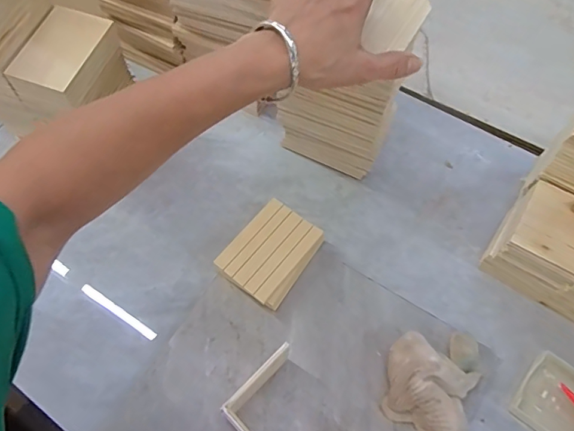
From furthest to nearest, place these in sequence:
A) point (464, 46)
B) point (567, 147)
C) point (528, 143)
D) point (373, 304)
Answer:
1. point (464, 46)
2. point (528, 143)
3. point (373, 304)
4. point (567, 147)

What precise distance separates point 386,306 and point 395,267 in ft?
0.184

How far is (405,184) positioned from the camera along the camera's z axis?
1.967 feet

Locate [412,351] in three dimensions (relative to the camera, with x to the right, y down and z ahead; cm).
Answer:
(12.0, 13.2, 44.9)

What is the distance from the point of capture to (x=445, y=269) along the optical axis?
54.6cm

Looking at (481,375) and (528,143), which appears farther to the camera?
(528,143)

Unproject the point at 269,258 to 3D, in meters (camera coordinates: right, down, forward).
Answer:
(-0.020, 0.049, 0.508)

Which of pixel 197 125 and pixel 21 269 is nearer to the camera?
pixel 21 269

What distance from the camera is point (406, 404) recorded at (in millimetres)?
448

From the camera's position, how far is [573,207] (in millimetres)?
479

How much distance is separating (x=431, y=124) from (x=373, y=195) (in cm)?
14.6

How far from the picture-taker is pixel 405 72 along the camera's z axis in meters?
0.379

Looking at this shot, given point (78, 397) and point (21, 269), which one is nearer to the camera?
point (21, 269)

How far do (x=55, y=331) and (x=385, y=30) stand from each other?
46.3 cm

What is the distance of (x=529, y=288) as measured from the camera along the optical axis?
0.510m

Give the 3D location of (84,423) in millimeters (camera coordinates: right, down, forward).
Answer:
(-210, 214, 452)

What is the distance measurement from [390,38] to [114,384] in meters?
0.437

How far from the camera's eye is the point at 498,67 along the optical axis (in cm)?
69.3

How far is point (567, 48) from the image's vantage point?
2.321 feet

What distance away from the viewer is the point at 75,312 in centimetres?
49.9

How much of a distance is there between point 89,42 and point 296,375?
0.418 meters

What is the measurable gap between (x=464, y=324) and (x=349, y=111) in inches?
10.62

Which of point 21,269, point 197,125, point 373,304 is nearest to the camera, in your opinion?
point 21,269
